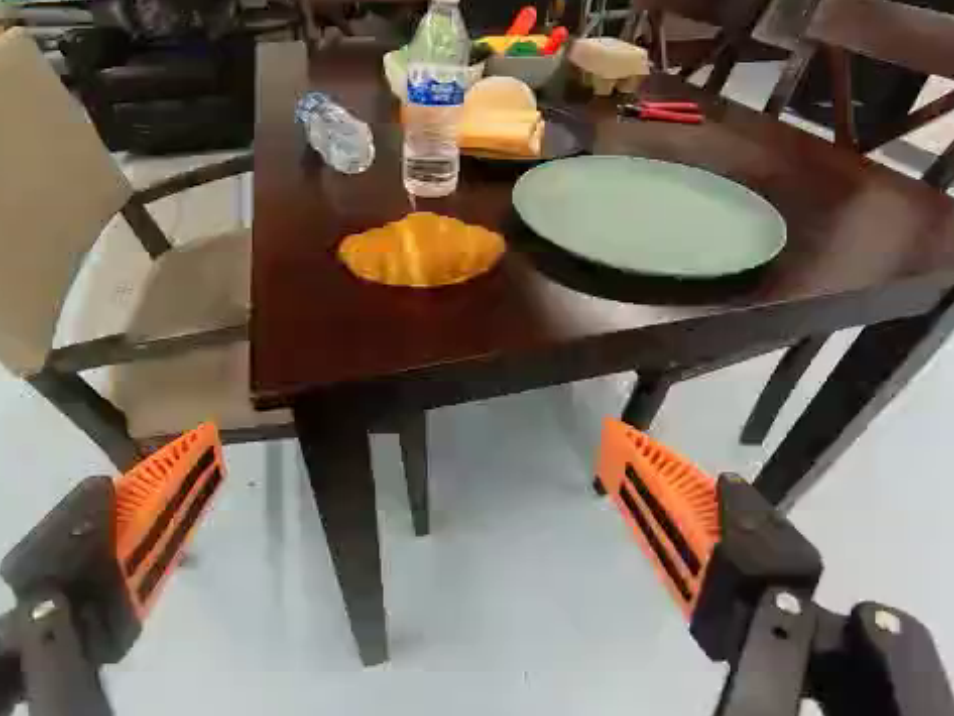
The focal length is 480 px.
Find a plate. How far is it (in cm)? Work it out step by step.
Location: (650, 218)
Opposite edges: (513, 201), (785, 235)
Apparent size = sqrt((785 - 513)^2 + (235 - 201)^2) = 274 px
Physical size: about 25.2 cm
Depth = focal length * physical size / apparent size = 480 * 25.2 / 274 = 44.1 cm
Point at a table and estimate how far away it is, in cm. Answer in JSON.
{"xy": [533, 323], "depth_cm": 37.4}
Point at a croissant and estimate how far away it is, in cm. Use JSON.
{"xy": [420, 251], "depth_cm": 39.4}
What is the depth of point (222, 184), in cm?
222.1
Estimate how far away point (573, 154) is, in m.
0.612
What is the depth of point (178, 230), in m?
1.877
